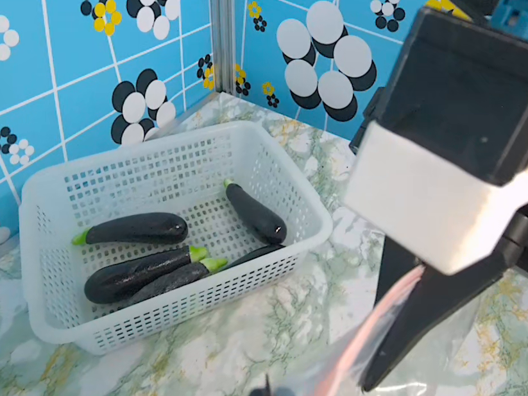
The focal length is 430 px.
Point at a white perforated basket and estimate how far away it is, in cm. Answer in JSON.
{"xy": [172, 152], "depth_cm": 66.1}
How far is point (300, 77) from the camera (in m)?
0.93
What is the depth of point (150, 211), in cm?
68.1
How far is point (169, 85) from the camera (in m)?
0.89
